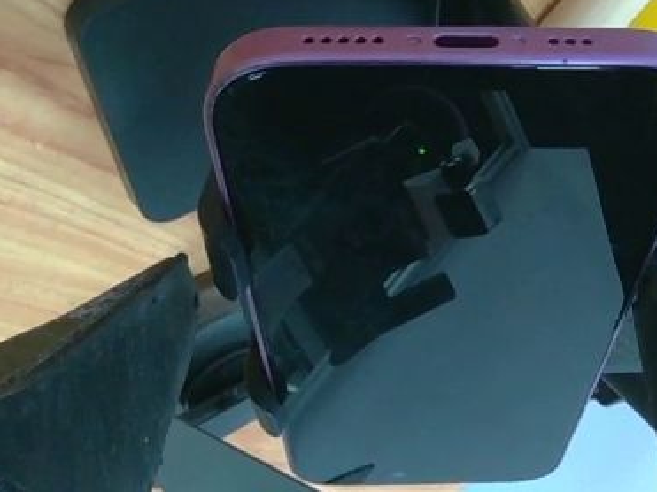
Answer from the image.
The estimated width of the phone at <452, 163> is 6.8 centimetres.
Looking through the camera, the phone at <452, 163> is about 10.9 centimetres away.
